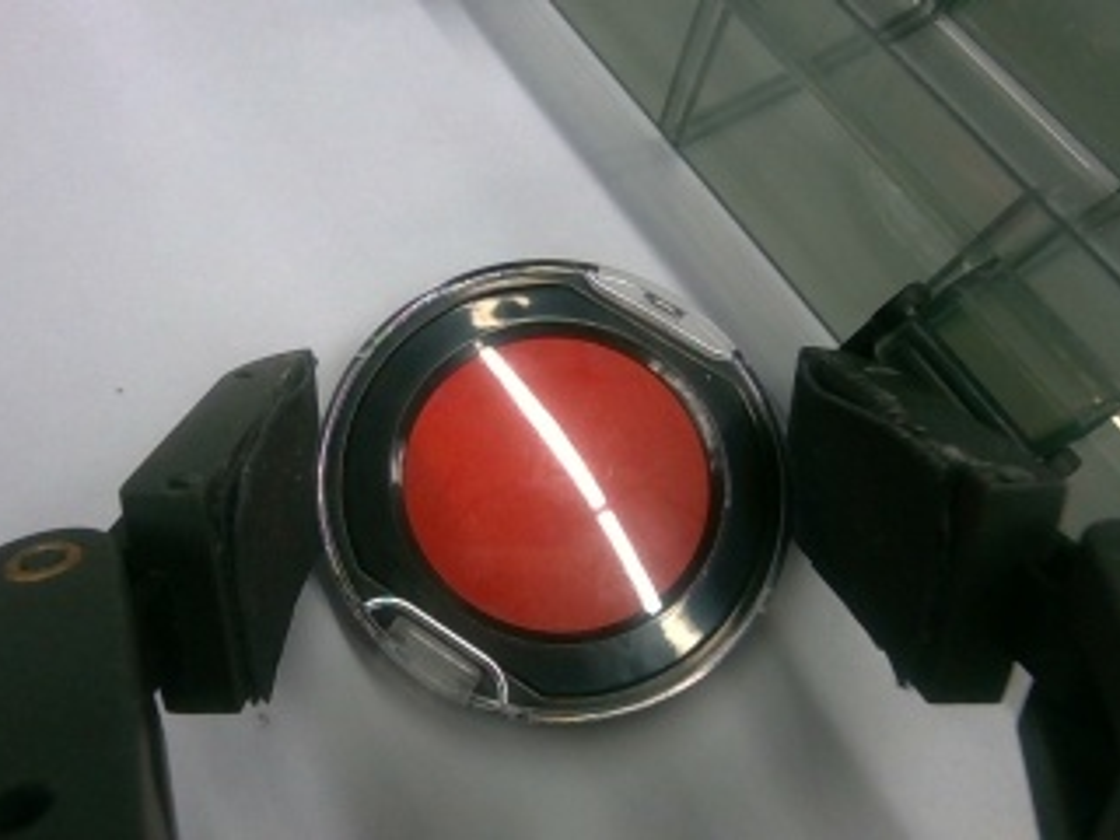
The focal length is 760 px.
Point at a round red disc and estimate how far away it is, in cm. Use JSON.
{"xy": [558, 481], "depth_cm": 9.1}
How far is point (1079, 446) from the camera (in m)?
0.084
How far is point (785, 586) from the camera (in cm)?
9.9
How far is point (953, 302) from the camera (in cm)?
8.3
